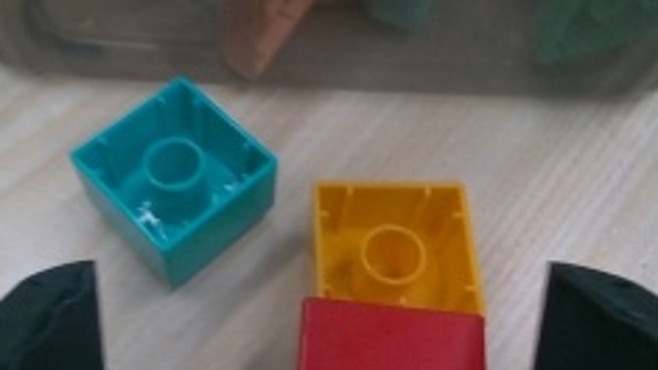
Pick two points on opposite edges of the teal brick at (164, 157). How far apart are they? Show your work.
Real span ≈ 3.6 cm
Endpoints: (127, 113), (234, 239)
Span in pixels = √((234 - 127)² + (239 - 113)²) = 165 px
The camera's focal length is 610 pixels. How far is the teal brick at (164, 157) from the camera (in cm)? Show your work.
Depth = focal length · real span / span in pixels = 610 · 3.6 / 165 = 13.3 cm
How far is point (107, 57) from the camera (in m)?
0.157
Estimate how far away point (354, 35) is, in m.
0.146
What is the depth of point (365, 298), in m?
0.125
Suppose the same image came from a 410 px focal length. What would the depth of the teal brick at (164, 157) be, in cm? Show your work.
Depth = focal length · real span / span in pixels = 410 · 3.6 / 165 = 8.9 cm
